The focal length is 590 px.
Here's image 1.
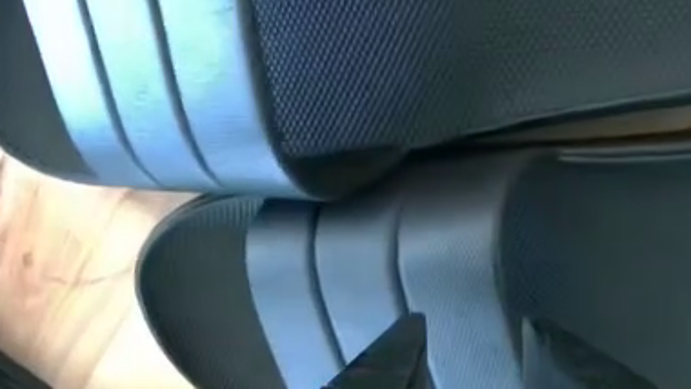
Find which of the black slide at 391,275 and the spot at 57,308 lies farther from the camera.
The spot at 57,308.

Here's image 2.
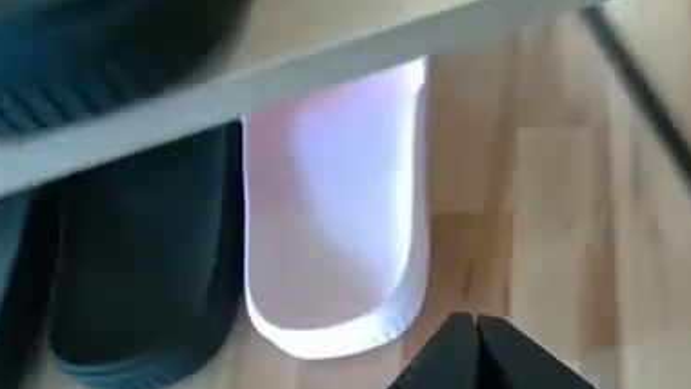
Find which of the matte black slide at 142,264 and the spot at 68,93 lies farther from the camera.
The matte black slide at 142,264.

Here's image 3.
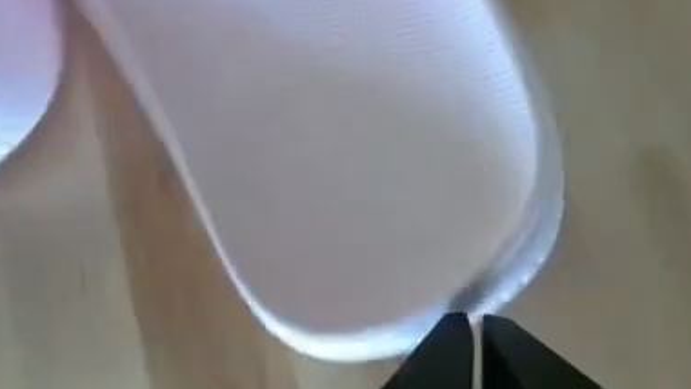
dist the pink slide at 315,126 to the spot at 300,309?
0.043 meters.

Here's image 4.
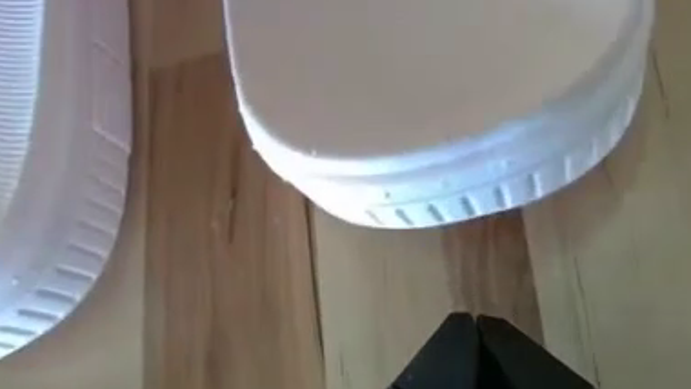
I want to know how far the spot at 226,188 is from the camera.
0.145 meters.

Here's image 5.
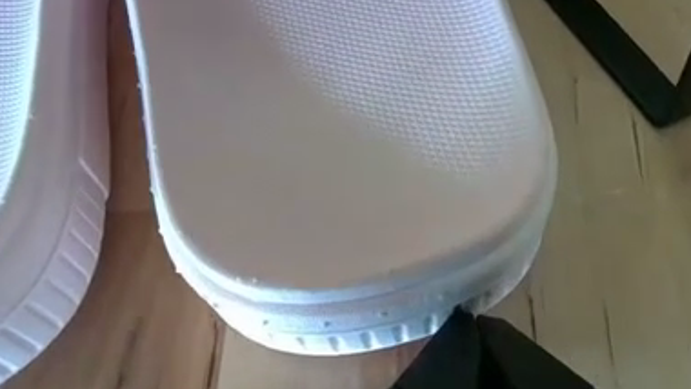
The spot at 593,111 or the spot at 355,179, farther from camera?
The spot at 593,111.

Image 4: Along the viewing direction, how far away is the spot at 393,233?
0.124 meters.

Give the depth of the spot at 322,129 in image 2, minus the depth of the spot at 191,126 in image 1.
0.154 meters.

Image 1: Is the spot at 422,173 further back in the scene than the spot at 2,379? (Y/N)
N.

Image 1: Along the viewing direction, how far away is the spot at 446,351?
0.130 meters.

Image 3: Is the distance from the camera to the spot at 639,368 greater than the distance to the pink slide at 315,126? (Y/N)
N.

